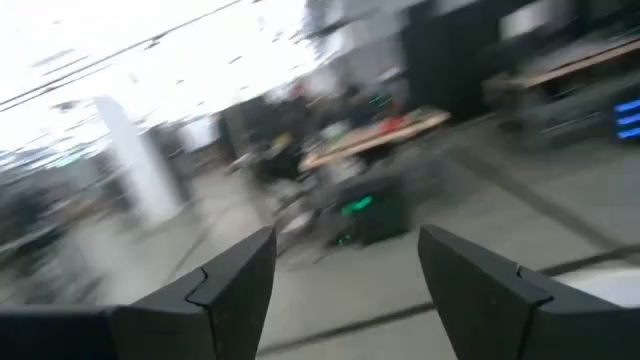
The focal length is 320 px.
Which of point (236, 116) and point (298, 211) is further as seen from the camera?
point (298, 211)

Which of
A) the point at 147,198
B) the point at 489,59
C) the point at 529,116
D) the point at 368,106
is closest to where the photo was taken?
the point at 368,106

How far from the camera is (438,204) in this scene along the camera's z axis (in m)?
2.635

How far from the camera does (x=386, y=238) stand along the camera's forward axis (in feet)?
7.657

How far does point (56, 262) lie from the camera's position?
322.7cm

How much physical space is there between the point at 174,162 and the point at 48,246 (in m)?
1.478

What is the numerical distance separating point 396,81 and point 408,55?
0.294m

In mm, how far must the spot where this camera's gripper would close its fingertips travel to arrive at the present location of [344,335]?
1758

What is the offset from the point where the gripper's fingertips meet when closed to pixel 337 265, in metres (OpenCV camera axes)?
(0.097, 0.551, 2.149)

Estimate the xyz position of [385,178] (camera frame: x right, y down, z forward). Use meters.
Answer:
(0.441, -0.036, 2.257)

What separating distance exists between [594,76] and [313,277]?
309.7 centimetres

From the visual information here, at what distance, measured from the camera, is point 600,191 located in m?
2.132

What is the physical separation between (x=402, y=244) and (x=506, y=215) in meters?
0.739

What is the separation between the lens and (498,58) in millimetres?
3286

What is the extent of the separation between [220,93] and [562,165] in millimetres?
3322

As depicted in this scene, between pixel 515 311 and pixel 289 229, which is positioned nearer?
pixel 515 311

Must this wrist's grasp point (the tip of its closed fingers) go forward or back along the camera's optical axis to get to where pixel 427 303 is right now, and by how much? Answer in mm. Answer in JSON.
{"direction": "forward", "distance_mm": 1586}

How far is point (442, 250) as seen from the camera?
90mm

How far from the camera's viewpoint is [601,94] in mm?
2770

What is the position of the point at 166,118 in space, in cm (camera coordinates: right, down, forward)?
(-176.5, -74.0, 365.8)

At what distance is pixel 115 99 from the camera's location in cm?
353.1

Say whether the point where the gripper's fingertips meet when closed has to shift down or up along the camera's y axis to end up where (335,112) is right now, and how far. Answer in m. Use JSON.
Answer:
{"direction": "up", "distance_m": 0.603}

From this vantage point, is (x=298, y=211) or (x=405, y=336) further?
(x=298, y=211)

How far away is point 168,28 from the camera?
335.6cm

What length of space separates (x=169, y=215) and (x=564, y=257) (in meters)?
3.921

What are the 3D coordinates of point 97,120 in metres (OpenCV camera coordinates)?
(-2.499, -0.703, 3.570)

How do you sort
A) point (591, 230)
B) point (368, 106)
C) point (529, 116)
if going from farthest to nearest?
point (529, 116), point (368, 106), point (591, 230)
